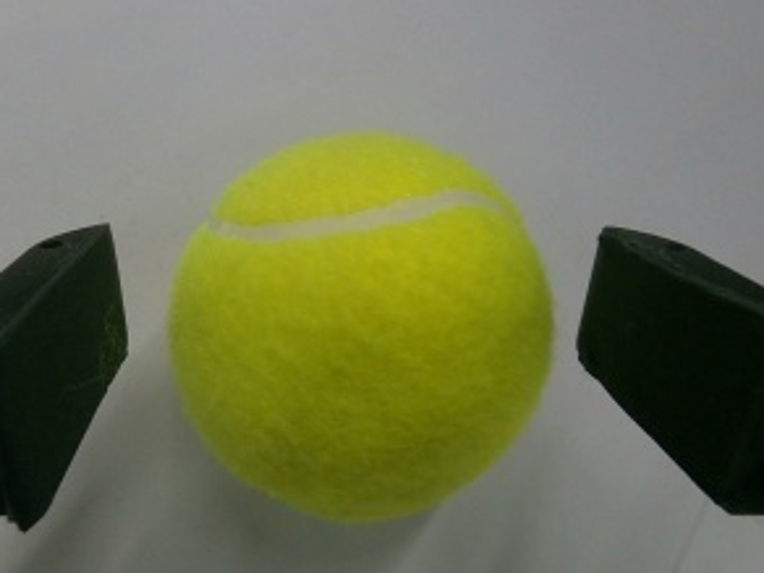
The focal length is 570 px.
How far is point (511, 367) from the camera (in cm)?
7.9
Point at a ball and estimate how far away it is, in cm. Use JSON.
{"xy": [364, 323], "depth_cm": 7.2}
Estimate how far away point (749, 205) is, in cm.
18.0
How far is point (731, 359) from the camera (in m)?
0.071
